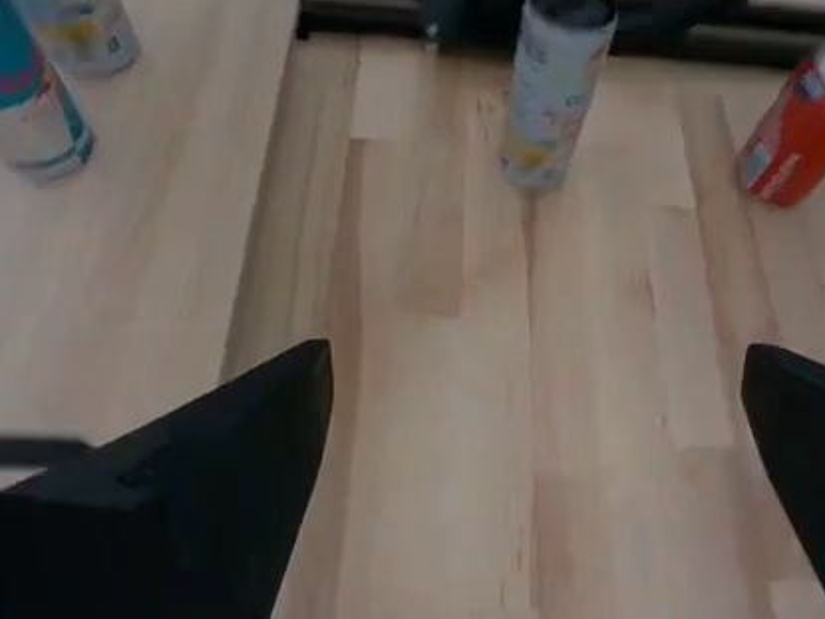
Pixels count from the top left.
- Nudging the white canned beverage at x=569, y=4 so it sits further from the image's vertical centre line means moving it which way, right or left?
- Right.
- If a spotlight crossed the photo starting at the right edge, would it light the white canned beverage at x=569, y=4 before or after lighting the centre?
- Before.
